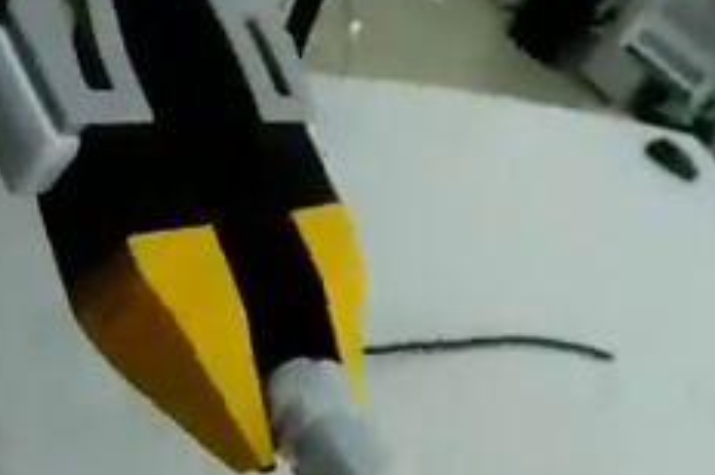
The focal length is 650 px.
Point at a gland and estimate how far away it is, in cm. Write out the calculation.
Pixel: (322, 433)
Endpoints: (285, 461), (364, 420)
Apparent size = √((364 − 285)² + (461 − 420)²) = 89 px
True size ≈ 1.7 cm
Depth = focal length × true size ÷ apparent size = 650 × 1.7 ÷ 89 = 12.4 cm
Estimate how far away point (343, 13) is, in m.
2.800
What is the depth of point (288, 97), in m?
0.149
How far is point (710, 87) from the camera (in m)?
2.721
